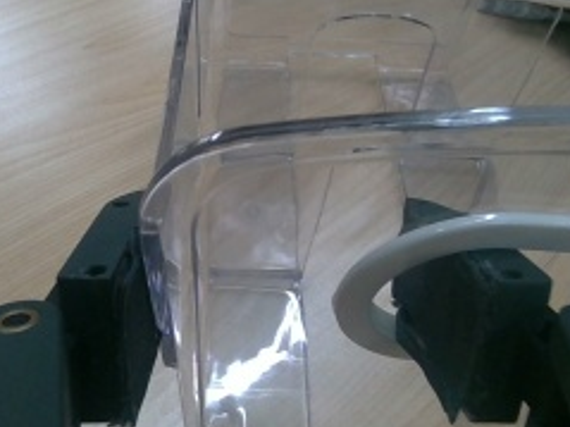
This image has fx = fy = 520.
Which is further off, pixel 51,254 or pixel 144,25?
I'd go with pixel 144,25.
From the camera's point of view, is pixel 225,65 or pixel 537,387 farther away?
The more distant is pixel 225,65.
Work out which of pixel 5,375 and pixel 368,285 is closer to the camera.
pixel 5,375
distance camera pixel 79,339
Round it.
I'd say 8 cm.
